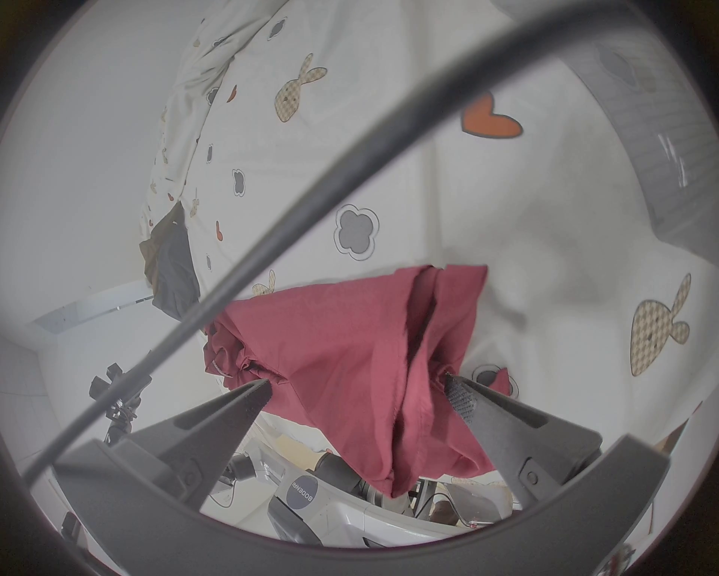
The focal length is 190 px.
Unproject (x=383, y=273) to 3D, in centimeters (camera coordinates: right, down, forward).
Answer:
(1.9, -1.2, 15.4)

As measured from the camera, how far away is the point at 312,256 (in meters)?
0.195

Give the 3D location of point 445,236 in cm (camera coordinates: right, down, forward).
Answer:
(5.8, -3.5, 12.0)

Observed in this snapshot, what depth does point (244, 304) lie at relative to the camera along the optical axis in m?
0.292

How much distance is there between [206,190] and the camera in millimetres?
339

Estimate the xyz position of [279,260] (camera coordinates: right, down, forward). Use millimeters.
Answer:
(-99, -34, 230)

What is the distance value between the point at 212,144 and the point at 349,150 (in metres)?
0.388

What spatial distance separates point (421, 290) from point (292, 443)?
65.7cm

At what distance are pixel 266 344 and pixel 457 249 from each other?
0.286 meters

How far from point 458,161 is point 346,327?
15.4 centimetres

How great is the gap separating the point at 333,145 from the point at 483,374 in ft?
0.740

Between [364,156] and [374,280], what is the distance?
0.317 ft

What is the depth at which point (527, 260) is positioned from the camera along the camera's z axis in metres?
0.093

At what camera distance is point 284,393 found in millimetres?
290

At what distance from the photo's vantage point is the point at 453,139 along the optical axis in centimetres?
9.8

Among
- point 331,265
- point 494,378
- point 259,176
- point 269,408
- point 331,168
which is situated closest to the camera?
point 494,378

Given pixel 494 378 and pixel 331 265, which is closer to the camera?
pixel 494 378

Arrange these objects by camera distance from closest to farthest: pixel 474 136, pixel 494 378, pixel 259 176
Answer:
pixel 474 136 < pixel 494 378 < pixel 259 176

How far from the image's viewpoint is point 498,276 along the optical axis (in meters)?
0.107

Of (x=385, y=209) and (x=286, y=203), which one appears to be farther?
(x=286, y=203)

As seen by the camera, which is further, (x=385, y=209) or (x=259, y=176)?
(x=259, y=176)

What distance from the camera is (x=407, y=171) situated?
121 millimetres

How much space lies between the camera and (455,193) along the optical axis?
109 millimetres
